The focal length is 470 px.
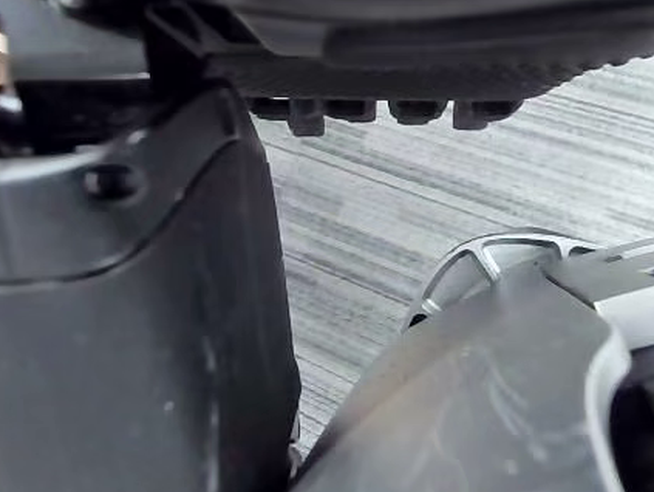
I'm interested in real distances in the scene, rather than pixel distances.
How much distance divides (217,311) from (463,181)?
57.0cm

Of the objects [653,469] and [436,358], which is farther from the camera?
[436,358]

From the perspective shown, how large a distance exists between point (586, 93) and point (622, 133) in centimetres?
6.5

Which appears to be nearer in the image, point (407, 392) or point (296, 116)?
point (407, 392)

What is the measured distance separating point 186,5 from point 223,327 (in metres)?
0.042

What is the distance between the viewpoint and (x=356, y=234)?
0.631 meters

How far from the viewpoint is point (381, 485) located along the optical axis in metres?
0.064

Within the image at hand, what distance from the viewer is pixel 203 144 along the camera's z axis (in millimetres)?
61

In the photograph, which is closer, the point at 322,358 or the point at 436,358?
the point at 436,358

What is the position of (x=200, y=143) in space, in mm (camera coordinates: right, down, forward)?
(-16, -13, 61)

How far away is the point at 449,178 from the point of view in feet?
1.966

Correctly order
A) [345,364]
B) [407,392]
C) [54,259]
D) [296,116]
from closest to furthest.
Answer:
[54,259] < [407,392] < [296,116] < [345,364]

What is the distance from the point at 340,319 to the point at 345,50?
0.590 m

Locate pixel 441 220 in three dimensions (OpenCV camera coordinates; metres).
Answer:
(0.149, -0.033, 0.600)

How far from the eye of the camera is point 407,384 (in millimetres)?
79

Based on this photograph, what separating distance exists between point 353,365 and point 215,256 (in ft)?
1.931

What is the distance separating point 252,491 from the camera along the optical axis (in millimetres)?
73

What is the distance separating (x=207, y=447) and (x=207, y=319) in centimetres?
1.7

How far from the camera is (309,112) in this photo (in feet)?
0.324

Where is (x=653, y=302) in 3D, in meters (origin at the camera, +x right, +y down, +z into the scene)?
(0.052, 0.009, 0.074)

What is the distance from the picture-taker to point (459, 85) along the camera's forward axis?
7.6 centimetres

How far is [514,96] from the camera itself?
0.083m

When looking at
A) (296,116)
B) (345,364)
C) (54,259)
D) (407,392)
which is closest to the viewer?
(54,259)
